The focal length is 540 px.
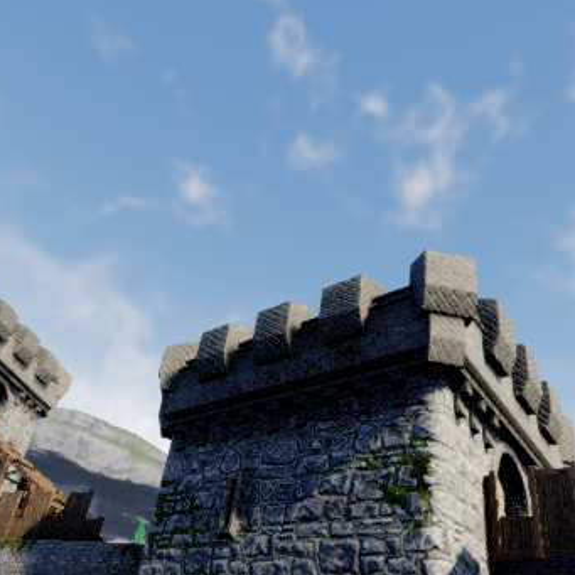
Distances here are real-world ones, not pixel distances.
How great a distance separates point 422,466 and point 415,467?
17cm

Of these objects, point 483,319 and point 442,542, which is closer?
point 442,542

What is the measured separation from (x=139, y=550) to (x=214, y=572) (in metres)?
5.63

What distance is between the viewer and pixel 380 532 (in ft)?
37.5

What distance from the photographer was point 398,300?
1464 cm

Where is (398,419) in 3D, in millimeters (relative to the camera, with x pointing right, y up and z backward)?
(2757, -3319, -12981)

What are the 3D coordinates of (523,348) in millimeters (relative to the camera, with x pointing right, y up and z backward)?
(7442, -2040, -16981)

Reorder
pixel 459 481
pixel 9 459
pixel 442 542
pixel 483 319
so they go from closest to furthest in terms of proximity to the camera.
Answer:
1. pixel 442 542
2. pixel 459 481
3. pixel 483 319
4. pixel 9 459

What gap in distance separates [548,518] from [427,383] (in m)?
4.14

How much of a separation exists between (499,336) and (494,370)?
106 centimetres

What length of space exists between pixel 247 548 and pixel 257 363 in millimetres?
5505

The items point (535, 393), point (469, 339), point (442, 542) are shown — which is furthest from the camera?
point (535, 393)

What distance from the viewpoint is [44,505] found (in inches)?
845

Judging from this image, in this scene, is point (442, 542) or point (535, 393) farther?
point (535, 393)

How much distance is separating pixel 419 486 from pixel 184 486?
7.97 metres

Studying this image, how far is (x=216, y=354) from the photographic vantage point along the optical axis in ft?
57.6

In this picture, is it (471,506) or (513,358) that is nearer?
(471,506)

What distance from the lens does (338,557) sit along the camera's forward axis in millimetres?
11644

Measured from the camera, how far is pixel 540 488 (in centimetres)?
1242

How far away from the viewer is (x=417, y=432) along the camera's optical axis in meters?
12.4

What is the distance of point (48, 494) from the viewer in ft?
71.3

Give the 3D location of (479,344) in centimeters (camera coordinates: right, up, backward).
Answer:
(525, -168, -1471)

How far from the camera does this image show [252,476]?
14758 millimetres
